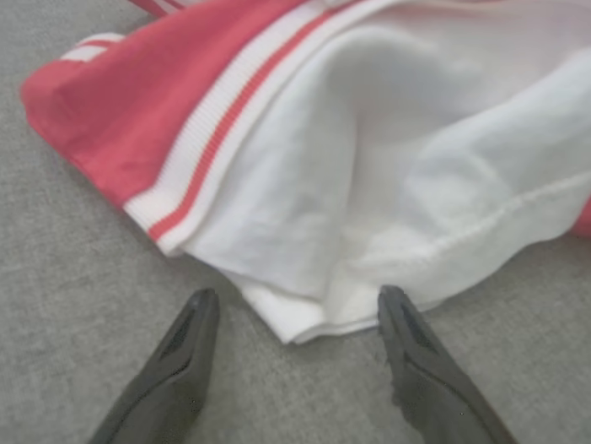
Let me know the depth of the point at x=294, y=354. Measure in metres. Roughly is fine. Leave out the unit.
0.10
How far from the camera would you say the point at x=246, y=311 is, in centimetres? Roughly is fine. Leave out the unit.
10
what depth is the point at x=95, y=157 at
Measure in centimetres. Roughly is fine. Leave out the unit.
11
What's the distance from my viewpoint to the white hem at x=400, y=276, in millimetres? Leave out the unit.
105
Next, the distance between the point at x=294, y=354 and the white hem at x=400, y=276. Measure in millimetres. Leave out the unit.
33
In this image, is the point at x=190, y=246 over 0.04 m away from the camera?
Yep.
